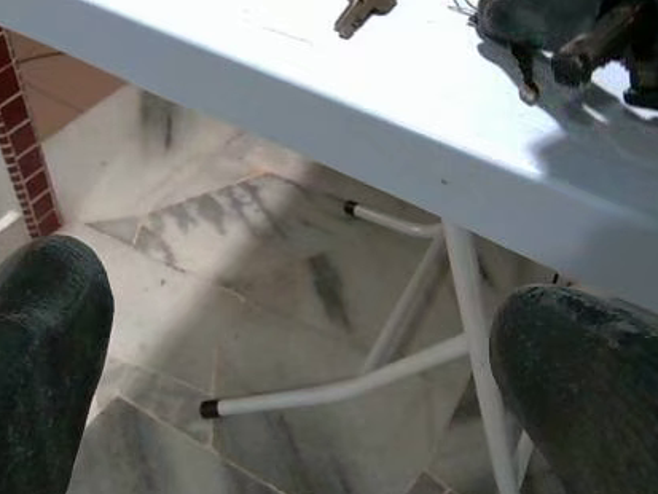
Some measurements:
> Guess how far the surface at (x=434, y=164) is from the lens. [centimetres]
28.1 centimetres.
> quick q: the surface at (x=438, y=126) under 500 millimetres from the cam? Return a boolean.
True
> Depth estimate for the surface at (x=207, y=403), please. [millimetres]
918 millimetres.
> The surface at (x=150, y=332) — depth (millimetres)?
1000 millimetres.
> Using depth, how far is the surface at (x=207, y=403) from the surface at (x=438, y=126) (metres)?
0.732 metres.
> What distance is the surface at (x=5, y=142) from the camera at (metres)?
0.924 metres.
